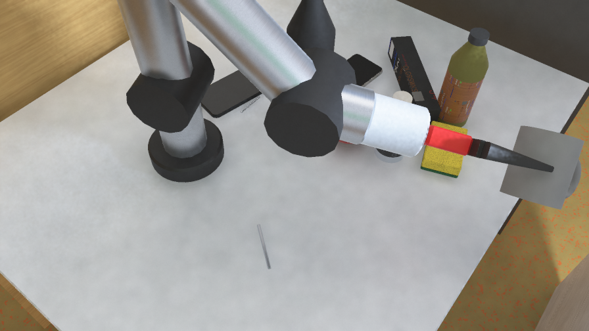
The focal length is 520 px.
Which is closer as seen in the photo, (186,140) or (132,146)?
(186,140)

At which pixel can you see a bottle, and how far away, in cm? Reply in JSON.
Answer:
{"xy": [463, 79], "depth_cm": 83.3}

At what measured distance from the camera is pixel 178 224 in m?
0.79

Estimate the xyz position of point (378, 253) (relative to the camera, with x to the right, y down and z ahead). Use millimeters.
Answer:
(125, 130, 766)

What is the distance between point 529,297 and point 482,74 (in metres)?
0.86

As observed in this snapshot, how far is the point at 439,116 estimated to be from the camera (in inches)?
36.16

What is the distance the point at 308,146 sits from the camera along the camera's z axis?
2.081 feet

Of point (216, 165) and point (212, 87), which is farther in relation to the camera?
point (212, 87)

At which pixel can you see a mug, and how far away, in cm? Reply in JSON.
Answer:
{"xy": [543, 181], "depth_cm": 64.1}

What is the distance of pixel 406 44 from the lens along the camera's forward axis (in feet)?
3.29

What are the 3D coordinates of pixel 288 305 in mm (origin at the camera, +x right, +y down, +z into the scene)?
(-9, 194, 714)

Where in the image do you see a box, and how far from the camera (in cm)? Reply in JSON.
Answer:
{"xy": [413, 75], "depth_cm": 94.8}

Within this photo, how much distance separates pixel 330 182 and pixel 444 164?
7.33 inches

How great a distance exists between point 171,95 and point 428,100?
45.6 centimetres

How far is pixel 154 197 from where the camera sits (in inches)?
32.40

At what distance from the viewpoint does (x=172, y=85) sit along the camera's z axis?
0.70m

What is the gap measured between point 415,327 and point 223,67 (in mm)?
602

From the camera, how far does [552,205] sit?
0.65m

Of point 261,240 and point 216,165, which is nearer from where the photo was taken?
point 261,240

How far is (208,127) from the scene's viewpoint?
87.0 centimetres
